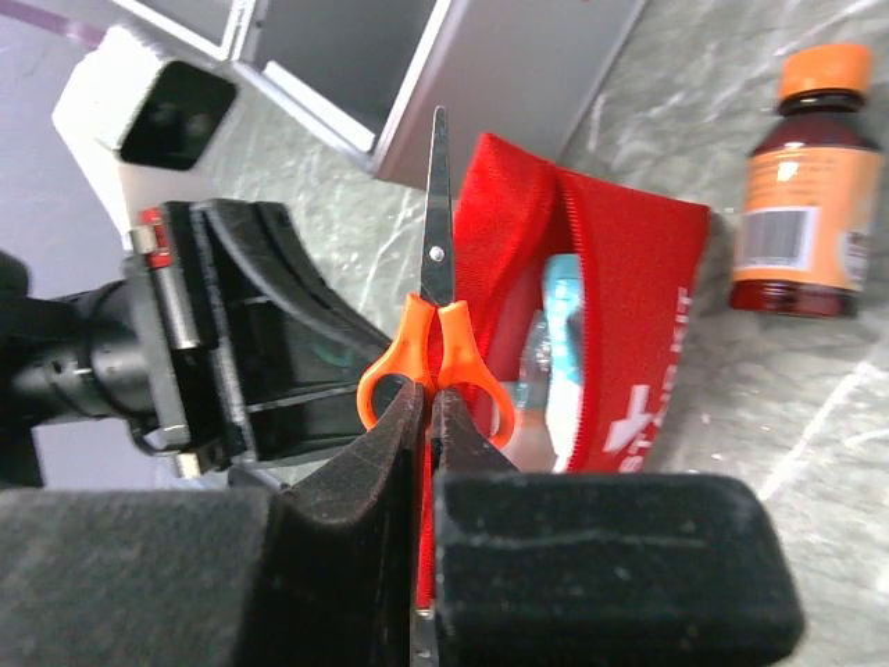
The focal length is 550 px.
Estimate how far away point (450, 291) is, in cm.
13.9
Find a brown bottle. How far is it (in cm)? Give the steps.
Location: (803, 209)
Edges: (792, 314), (833, 44)
Apparent span = √((833 - 792)² + (314 - 44)²) = 273 px
Physical span ≈ 10.0 cm
Depth = focal length · physical span / apparent span = 550 · 10.0 / 273 = 20.1 cm
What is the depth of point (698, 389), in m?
0.258
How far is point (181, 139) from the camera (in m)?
0.204
